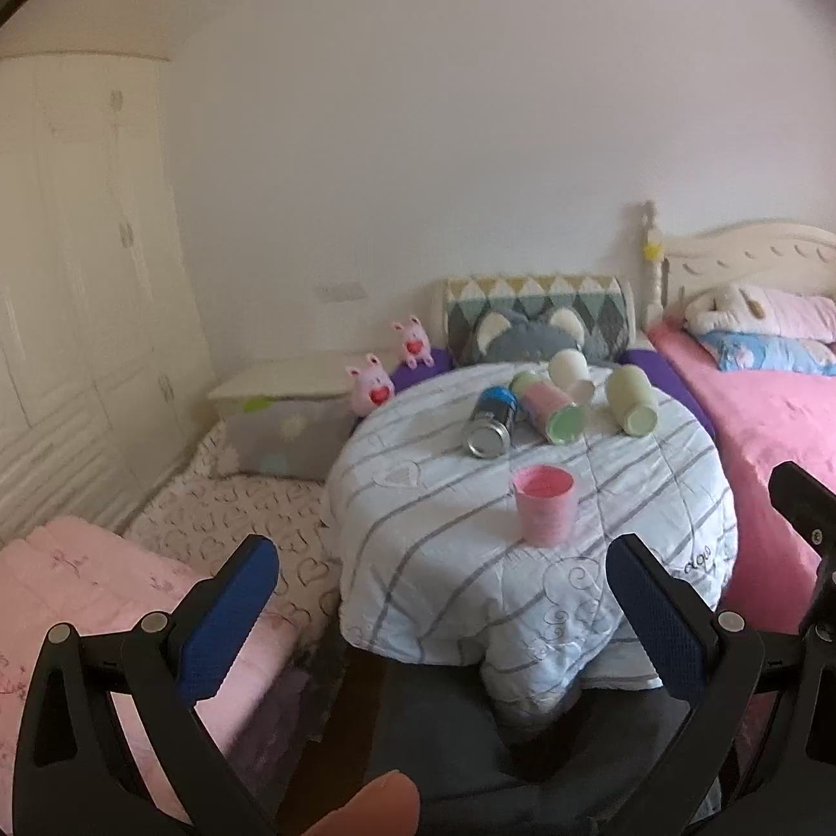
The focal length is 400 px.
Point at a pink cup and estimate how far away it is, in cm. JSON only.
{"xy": [557, 498], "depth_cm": 34.7}
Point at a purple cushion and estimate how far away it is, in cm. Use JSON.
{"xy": [649, 361], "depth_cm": 111.6}
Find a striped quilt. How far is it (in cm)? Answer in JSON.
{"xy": [442, 582], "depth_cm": 39.0}
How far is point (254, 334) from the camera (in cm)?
189.7
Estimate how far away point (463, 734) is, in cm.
36.2
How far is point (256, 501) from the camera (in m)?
1.187
